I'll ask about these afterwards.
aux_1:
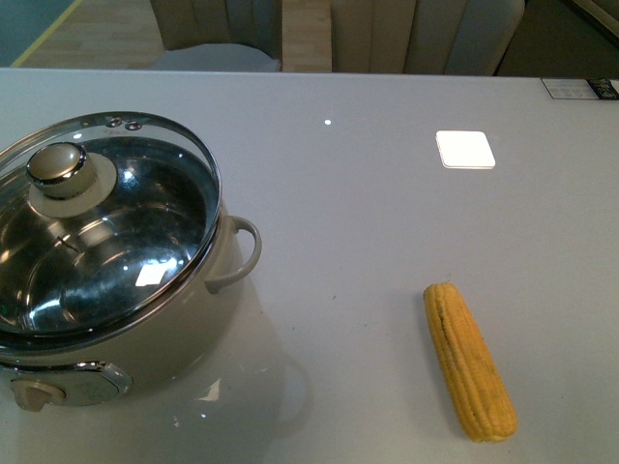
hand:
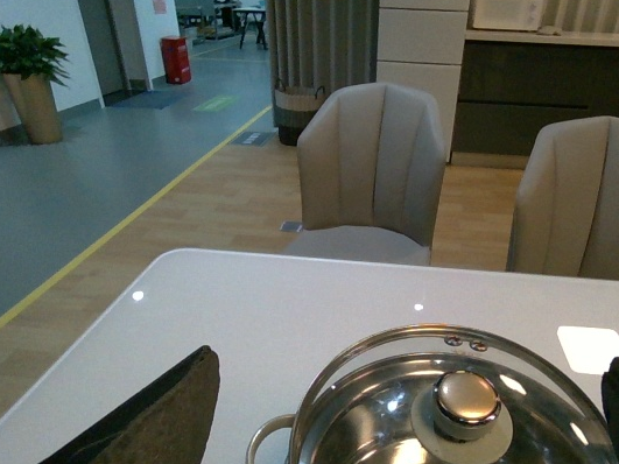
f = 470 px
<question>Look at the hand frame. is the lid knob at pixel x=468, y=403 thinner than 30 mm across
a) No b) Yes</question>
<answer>a</answer>
